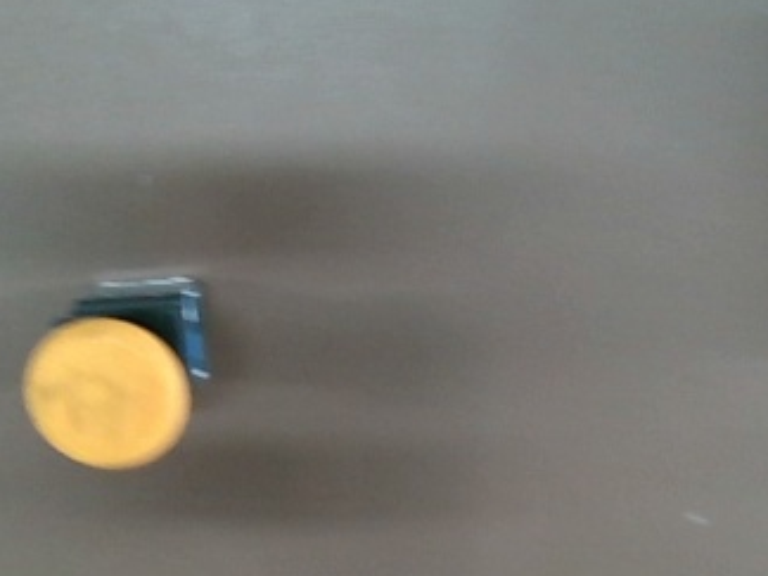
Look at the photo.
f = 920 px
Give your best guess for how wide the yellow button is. 4.0 centimetres, roughly.
